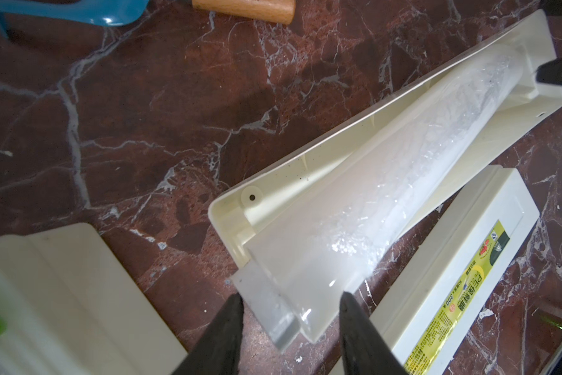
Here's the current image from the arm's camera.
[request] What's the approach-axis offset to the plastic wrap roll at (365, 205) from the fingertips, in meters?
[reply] around 0.031 meters
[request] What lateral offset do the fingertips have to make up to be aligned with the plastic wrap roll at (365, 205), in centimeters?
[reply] right by 3.8 centimeters
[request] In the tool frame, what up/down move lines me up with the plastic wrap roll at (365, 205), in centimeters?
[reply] up by 2.9 centimeters
